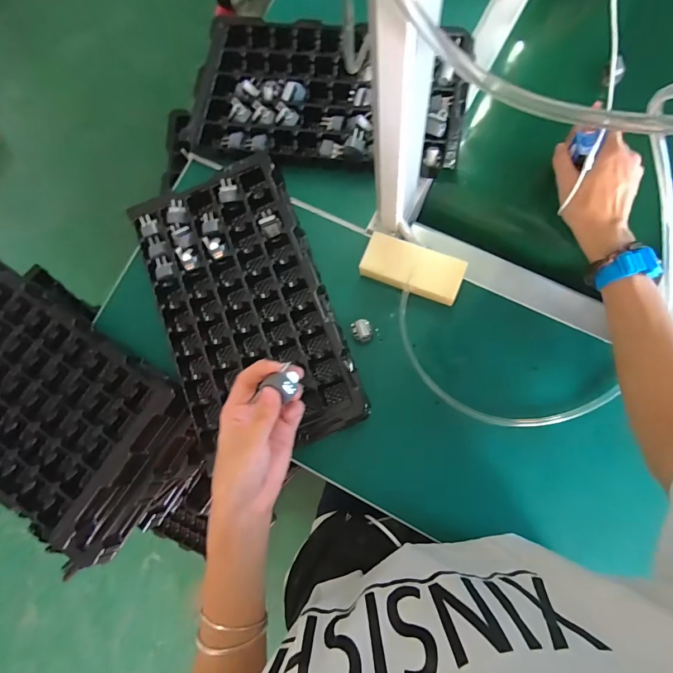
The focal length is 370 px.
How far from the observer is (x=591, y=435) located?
1.288 ft

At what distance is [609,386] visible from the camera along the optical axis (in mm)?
404

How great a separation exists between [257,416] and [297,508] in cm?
99.0

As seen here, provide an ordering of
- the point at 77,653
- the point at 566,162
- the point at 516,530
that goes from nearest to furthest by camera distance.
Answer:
the point at 516,530, the point at 566,162, the point at 77,653

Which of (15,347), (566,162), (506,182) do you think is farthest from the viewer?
(506,182)

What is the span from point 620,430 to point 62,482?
0.62 metres

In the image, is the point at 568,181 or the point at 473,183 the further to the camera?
the point at 473,183

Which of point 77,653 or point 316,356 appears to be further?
point 77,653

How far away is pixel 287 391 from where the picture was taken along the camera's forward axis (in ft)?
0.95

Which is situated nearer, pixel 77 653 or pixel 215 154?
pixel 215 154

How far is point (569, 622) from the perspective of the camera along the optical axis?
0.22 metres

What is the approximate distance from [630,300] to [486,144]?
0.28 metres

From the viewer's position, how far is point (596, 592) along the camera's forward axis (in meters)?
0.25

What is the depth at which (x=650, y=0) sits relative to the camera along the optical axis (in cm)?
51.6

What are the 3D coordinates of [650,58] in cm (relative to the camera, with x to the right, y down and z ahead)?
(43.8, -38.2, 53.1)

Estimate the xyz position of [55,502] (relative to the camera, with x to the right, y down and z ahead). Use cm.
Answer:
(-32.0, 19.2, 42.8)

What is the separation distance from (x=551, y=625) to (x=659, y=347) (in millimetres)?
268

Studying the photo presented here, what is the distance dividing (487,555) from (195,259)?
1.528ft

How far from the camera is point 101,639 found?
1.14 m

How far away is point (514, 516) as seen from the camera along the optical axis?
387mm

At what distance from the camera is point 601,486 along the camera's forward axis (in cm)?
37.5

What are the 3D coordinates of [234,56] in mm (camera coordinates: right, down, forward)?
(-137, -383, 558)

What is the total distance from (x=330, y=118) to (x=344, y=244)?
0.17 m
